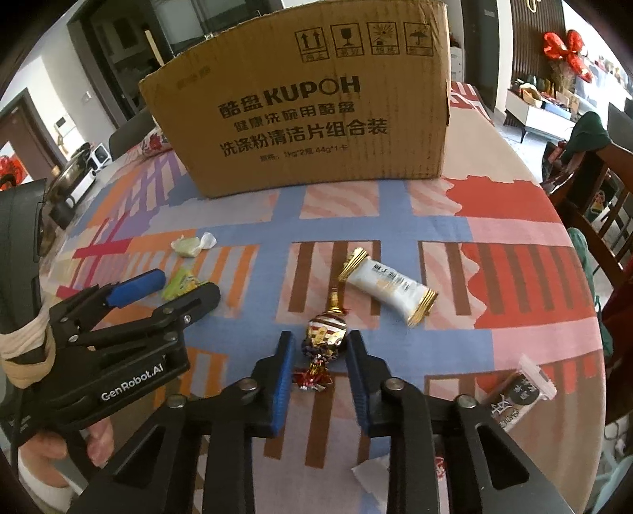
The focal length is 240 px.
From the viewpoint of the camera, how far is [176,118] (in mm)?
144

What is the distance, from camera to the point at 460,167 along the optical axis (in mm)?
187

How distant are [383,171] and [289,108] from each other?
0.089m

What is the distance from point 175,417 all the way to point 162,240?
0.221m

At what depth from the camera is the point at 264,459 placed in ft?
0.333

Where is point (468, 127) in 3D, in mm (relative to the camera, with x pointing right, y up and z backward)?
(188, 185, -227)

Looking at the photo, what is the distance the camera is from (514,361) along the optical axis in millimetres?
98

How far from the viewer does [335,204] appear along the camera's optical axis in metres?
0.188

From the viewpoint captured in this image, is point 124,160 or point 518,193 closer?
point 518,193

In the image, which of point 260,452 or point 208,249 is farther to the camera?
point 208,249

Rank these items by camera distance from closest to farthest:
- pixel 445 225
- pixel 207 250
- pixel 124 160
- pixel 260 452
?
pixel 260 452, pixel 445 225, pixel 207 250, pixel 124 160

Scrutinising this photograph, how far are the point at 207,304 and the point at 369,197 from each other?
0.144 metres

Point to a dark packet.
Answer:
(514, 395)

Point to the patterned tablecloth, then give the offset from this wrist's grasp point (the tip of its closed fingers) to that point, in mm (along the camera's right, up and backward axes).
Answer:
(514, 222), offset (151, 76, -15)

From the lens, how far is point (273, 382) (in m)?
0.080

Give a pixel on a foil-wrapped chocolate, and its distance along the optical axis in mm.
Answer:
(326,336), 118 mm

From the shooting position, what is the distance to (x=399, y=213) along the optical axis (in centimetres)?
17.1

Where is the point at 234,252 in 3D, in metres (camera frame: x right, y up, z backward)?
(-0.068, 0.015, -0.184)

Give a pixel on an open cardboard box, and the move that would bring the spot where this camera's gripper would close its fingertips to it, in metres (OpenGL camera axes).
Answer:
[309,114], offset (-0.009, 0.147, -0.016)

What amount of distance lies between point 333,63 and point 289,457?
0.227 m

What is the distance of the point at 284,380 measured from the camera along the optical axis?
85mm
